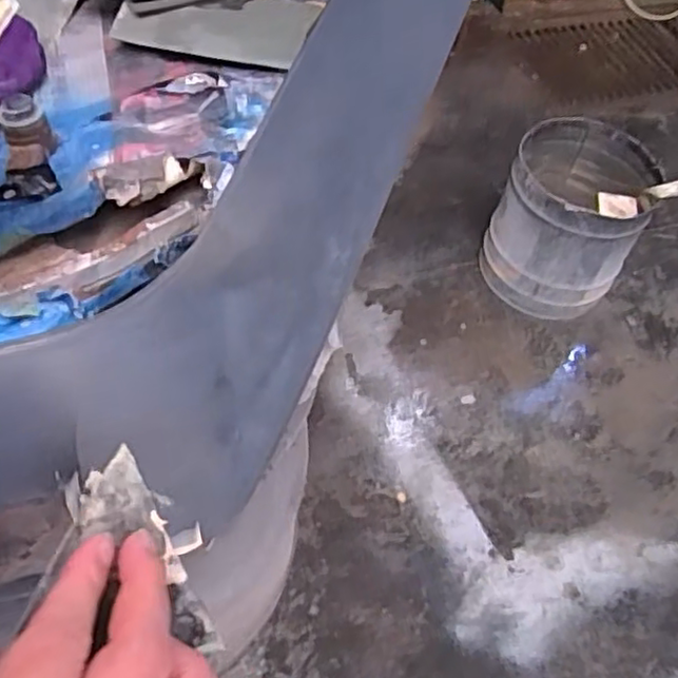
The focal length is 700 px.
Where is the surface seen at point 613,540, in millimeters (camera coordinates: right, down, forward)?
(445, 327, 1137)

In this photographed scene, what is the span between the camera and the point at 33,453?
0.24 m

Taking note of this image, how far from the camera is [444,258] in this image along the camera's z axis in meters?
1.48

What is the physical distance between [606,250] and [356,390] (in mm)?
513

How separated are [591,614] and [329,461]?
0.47 m

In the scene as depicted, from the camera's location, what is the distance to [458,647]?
3.374 ft

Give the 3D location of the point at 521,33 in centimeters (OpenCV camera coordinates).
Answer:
(52.3, -87.6, 197.9)

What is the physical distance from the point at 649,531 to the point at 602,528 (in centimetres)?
7.5

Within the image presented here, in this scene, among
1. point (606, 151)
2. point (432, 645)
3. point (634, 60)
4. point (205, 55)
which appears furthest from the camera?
point (634, 60)

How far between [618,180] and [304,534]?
909 mm

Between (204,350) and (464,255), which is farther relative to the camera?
(464,255)

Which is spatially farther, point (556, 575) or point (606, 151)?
point (606, 151)

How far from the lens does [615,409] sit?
4.206 feet

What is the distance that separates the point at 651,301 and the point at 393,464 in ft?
2.19

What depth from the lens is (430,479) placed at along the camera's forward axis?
1170mm

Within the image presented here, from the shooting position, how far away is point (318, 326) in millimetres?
320

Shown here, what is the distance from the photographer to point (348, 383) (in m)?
1.30

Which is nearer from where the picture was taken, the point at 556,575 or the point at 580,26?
the point at 556,575

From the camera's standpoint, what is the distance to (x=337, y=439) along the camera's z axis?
1.23 m

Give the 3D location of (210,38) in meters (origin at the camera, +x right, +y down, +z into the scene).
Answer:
(-0.074, -0.173, 0.397)

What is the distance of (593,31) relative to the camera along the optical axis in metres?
2.02

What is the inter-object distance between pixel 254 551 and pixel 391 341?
689mm

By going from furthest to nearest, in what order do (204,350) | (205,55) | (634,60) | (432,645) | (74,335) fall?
(634,60) > (432,645) > (205,55) > (204,350) > (74,335)
